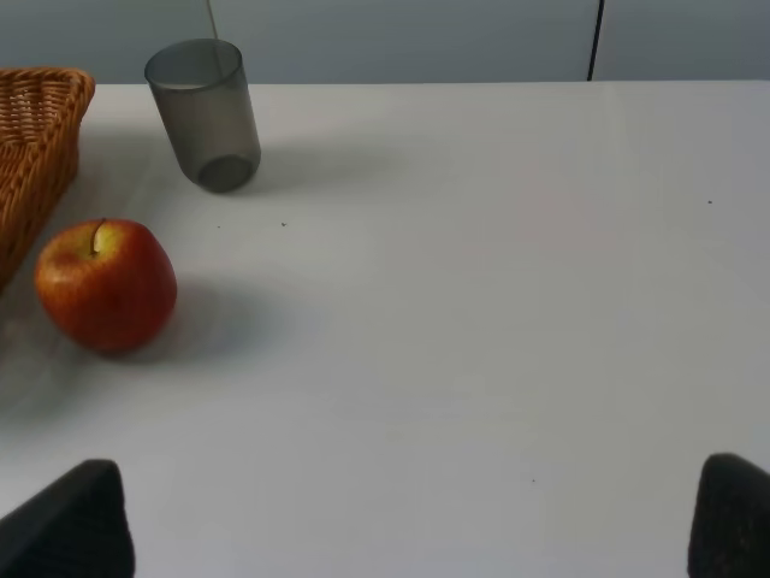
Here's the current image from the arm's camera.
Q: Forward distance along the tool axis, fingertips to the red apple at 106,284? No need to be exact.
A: 30 cm or so.
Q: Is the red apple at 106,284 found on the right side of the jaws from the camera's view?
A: no
